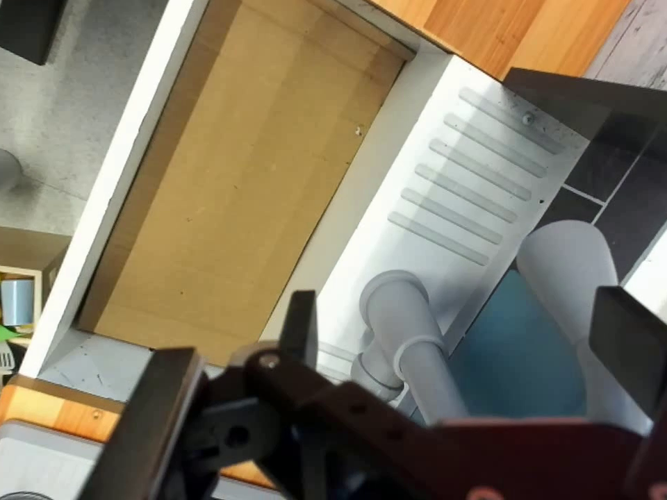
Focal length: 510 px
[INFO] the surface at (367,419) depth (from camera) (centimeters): 8.7
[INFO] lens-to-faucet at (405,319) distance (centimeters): 31.8
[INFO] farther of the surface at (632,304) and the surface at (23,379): surface at (23,379)
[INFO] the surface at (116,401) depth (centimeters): 38.7
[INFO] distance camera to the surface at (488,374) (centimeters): 29.5
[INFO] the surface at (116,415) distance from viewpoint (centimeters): 37.7
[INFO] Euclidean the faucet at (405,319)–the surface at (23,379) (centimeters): 26.6
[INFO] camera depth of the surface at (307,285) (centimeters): 39.4
